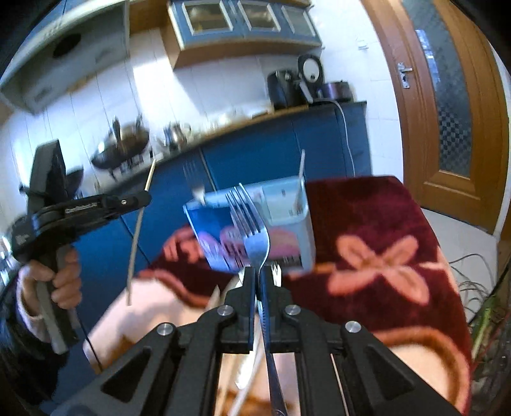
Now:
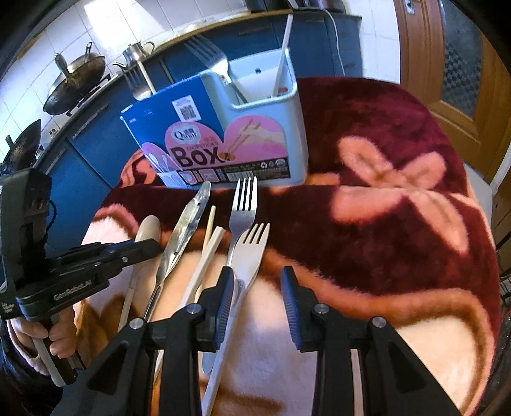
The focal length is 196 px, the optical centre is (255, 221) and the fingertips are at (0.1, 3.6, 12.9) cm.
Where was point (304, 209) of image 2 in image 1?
[310, 288]
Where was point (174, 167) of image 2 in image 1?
[222, 255]
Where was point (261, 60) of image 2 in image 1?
[285, 185]
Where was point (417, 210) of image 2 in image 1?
[387, 281]
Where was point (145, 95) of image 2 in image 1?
[200, 193]
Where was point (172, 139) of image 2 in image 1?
[226, 236]
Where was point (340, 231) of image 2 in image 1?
[332, 300]
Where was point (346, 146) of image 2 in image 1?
[341, 243]
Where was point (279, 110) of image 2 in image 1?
[296, 225]
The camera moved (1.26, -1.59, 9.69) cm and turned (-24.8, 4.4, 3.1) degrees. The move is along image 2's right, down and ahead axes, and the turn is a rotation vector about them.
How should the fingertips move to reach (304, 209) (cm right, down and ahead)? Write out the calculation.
Same point in image 1: (310, 288)
Lens distortion: too large to triangulate
Estimated depth ≈ 16.0 cm
Right of the camera = (x − centre x) × depth ÷ focal length = (304 − 255) × 16.0 ÷ 196 = 4.0 cm
Down from the camera = (y − centre y) × depth ÷ focal length = (209 − 221) × 16.0 ÷ 196 = -1.0 cm
Offset = (right, down, depth) − fingertips = (4.0, -1.0, 16.0) − (0.1, 3.6, 12.9) = (3.9, -4.6, 3.1) cm
Between the fingers? no
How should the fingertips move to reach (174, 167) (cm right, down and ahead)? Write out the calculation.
Same point in image 1: (222, 255)
Lens distortion: too large to triangulate
Estimated depth ≈ 19.7 cm
Right of the camera ≈ -9.0 cm
Down from the camera ≈ -5.9 cm
Offset = (right, down, depth) − fingertips = (-9.0, -5.9, 19.7) − (0.1, 3.6, 12.9) = (-9.1, -9.5, 6.8) cm
Between the fingers? no
